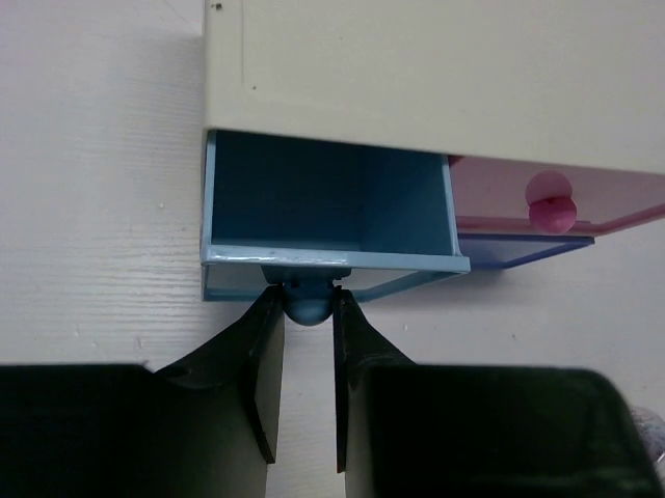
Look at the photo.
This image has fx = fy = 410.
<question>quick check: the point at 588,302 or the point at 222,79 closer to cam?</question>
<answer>The point at 222,79 sits closer.</answer>
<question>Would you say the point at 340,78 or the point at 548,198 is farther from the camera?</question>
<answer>I'd go with the point at 548,198.</answer>
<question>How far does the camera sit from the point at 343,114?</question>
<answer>It's 0.117 metres away.</answer>
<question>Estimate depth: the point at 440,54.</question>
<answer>0.134 metres, roughly.</answer>
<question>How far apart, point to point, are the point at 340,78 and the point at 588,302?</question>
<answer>About 0.318 metres, straight-line.</answer>
